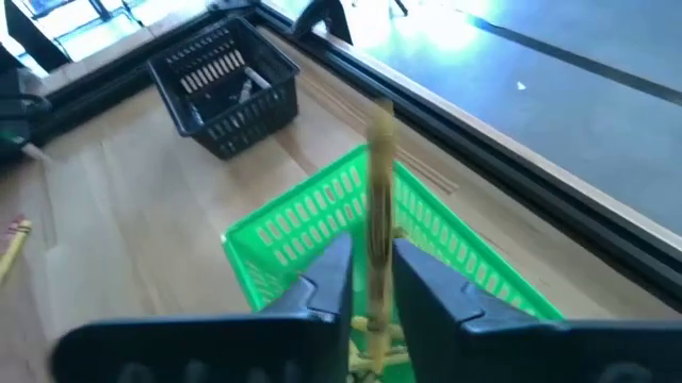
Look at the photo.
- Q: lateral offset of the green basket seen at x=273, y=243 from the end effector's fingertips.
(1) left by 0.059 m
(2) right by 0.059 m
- 1
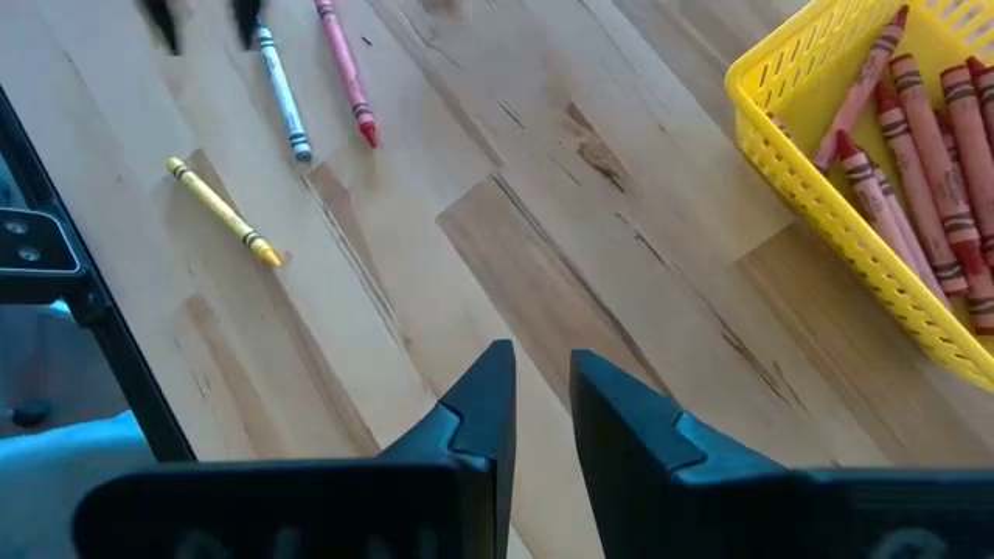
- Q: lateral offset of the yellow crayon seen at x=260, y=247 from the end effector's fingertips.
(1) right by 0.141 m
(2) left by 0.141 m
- 2
